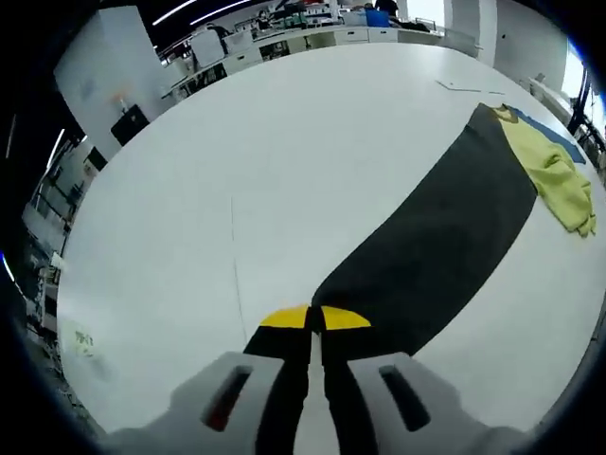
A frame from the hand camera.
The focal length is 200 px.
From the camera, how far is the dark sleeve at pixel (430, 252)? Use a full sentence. The dark sleeve at pixel (430, 252) is at a depth of 14 centimetres.
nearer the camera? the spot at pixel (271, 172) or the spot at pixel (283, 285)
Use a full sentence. Out of the spot at pixel (271, 172) and the spot at pixel (283, 285), closest to the camera is the spot at pixel (283, 285).
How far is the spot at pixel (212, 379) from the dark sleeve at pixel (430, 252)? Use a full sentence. The spot at pixel (212, 379) and the dark sleeve at pixel (430, 252) are 16 centimetres apart.
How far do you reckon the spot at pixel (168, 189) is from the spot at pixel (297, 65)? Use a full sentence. The estimated distance from the spot at pixel (297, 65) to the spot at pixel (168, 189) is 50 centimetres.
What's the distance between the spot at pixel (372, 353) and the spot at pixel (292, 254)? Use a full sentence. As the crow flies, the spot at pixel (372, 353) to the spot at pixel (292, 254) is 12 centimetres.
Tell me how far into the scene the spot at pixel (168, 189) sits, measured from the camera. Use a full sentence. The z-distance from the camera to the spot at pixel (168, 189) is 30 centimetres.
